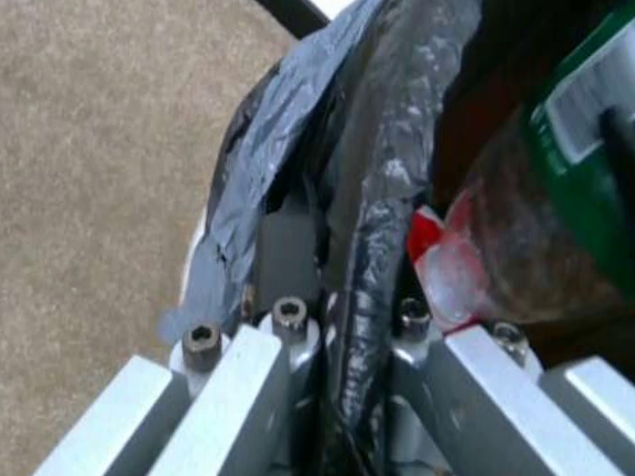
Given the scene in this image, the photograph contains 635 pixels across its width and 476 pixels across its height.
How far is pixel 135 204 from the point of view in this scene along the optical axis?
1.516 ft

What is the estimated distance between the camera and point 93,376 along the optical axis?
40.5cm

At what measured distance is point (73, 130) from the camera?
438mm

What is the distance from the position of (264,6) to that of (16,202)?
39.2 cm

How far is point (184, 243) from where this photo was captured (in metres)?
0.489

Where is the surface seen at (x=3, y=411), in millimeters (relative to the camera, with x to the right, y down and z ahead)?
(-266, 111, 357)

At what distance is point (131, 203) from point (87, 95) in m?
0.100

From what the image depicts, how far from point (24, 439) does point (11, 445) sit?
1.0 centimetres

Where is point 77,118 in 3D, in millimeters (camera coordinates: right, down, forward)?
(-253, -95, 442)

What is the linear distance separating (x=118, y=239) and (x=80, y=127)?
98mm

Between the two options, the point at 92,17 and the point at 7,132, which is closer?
the point at 7,132

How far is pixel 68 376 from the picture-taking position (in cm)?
39.3

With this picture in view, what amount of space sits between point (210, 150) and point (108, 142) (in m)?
0.121

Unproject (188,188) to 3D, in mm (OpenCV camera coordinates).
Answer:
(-151, -43, 505)

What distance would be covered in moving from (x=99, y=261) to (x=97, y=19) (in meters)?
0.213

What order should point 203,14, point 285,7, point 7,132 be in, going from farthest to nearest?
point 285,7, point 203,14, point 7,132

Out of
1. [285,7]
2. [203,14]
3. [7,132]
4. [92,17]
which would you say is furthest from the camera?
[285,7]

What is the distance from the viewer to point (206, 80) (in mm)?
551

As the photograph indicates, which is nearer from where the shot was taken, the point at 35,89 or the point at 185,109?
the point at 35,89

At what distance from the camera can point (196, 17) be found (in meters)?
0.560

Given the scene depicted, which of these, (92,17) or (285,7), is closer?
(92,17)

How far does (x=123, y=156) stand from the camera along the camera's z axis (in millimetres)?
465

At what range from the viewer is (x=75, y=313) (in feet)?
1.334
